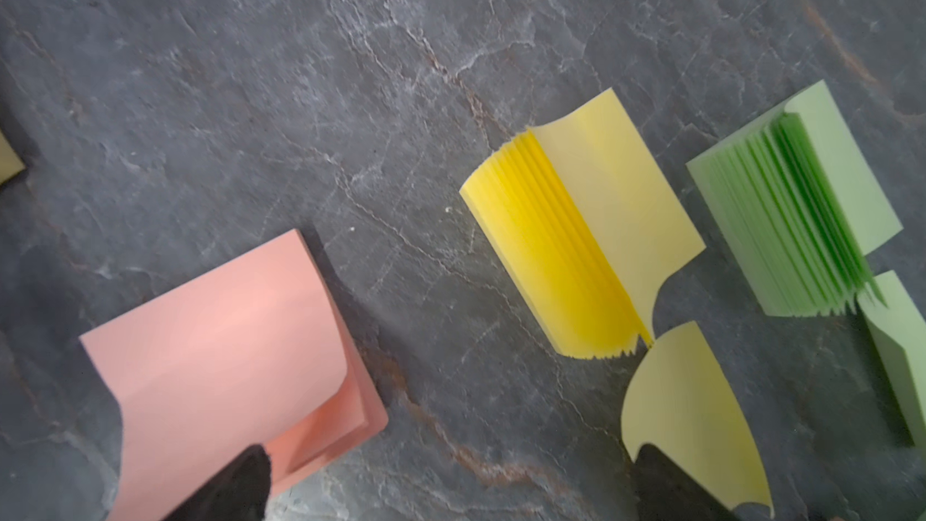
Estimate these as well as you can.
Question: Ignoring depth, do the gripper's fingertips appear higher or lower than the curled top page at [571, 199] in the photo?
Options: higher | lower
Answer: lower

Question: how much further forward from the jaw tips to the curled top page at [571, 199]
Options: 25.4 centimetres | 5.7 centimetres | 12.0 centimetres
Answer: 5.7 centimetres

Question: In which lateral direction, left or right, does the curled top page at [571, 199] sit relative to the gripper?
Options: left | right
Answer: right

